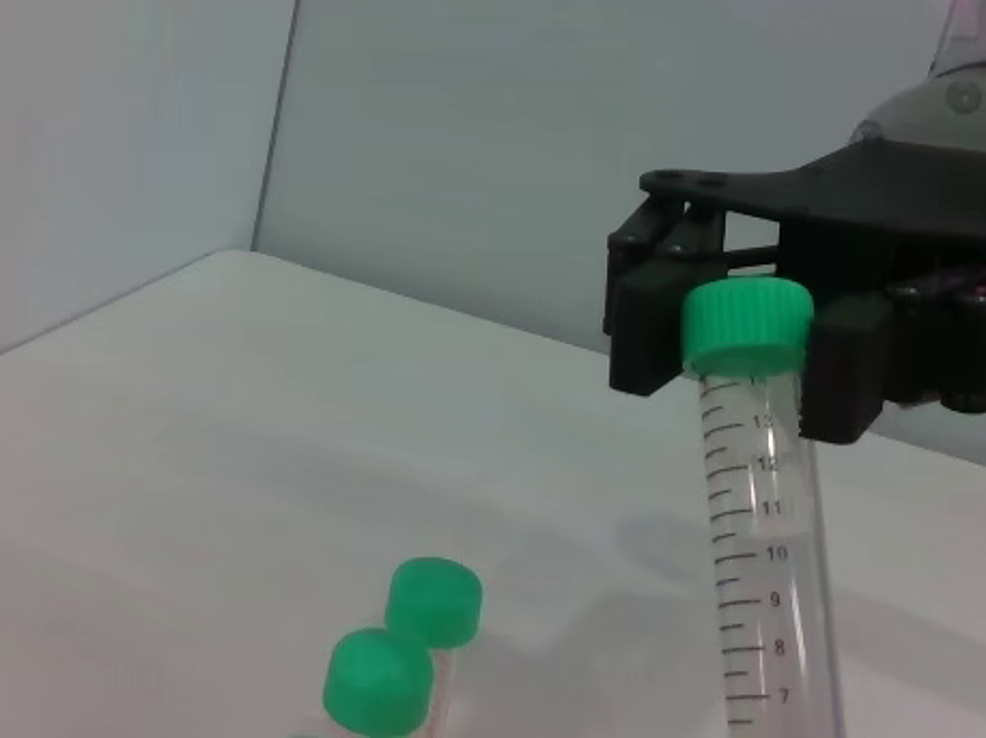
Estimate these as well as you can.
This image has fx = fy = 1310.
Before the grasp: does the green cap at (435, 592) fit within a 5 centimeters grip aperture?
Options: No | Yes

Yes

